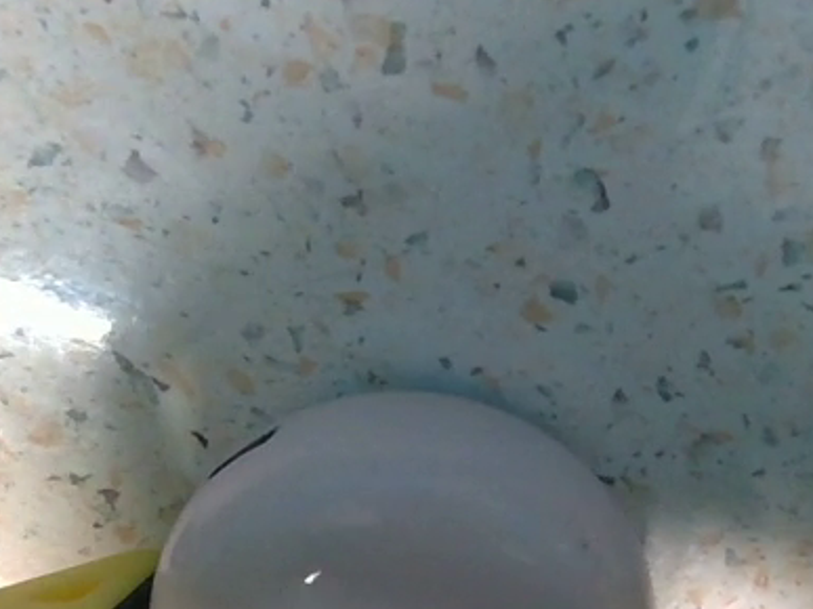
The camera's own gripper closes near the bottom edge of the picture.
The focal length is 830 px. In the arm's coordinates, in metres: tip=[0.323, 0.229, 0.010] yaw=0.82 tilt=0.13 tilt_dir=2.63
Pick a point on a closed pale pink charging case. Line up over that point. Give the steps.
Closed pale pink charging case: at (402, 591)
Where the gripper would land: (521, 588)
Offset right in the image ≈ -0.010 m
Offset up in the image ≈ 0.017 m
Image right, in the arm's axes = (cos(yaw), sin(yaw)) = (cos(0.82), sin(0.82)) = (0.682, 0.731)
Image up, in the arm's axes = (-sin(yaw), cos(yaw)) = (-0.731, 0.682)
Move = offset right × image right + offset up × image up = -0.010 × (0.682, 0.731) + 0.017 × (-0.731, 0.682) = (-0.019, 0.004) m
Goal = tip + move = (0.323, 0.229) + (-0.019, 0.004) = (0.304, 0.233) m
Distance to move = √((-0.019)² + 0.004²) = 0.019 m
Lined up to begin with (within 0.02 m)? 0.019 < 0.02, so yes
